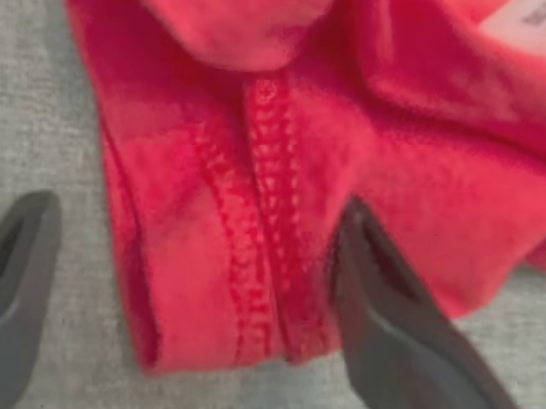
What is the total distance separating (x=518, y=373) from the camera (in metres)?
0.129

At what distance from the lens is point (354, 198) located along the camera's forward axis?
102 mm

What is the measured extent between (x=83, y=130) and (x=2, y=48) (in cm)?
1.6

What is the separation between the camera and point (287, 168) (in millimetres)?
101

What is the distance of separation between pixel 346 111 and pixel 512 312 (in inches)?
2.03

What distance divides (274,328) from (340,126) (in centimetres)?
3.3

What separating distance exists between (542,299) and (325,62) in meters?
0.063

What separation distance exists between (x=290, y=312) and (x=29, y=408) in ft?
0.132

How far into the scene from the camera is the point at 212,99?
0.333 feet

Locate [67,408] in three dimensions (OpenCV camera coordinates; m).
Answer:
(-0.028, 0.029, 0.090)

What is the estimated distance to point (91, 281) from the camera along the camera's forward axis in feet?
0.305

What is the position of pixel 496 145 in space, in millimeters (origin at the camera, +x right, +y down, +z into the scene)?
(39, -11, 123)

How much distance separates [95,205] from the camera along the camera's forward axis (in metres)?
0.094

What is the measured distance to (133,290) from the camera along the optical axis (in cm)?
9.5

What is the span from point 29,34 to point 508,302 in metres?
0.097

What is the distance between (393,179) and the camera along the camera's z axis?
112 millimetres

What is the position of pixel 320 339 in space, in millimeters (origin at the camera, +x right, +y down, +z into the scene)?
(7, 20, 104)

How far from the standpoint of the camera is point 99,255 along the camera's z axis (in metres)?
0.094
